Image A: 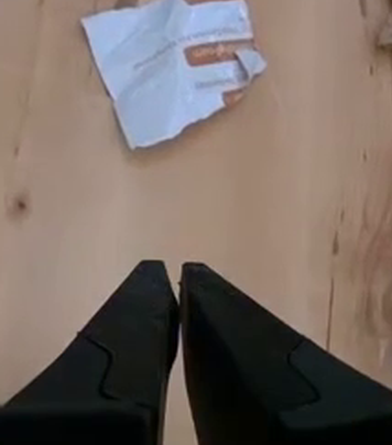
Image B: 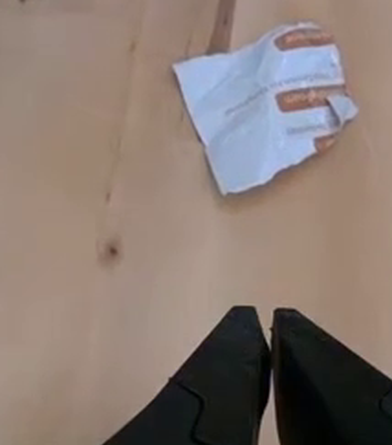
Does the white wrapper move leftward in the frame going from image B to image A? yes
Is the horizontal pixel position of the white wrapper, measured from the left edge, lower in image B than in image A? no
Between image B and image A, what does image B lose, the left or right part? right
